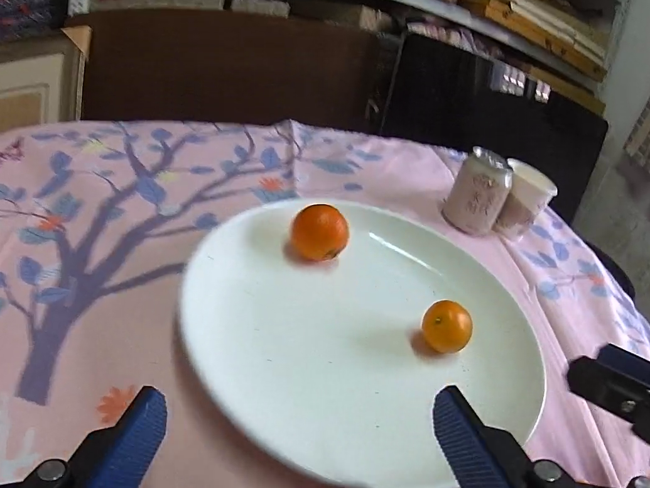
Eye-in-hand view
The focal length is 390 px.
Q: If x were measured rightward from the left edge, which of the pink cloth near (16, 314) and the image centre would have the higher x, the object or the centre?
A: the centre
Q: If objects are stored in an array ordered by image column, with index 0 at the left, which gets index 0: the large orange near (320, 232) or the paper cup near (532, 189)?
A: the large orange
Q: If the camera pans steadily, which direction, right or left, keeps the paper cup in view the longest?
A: right
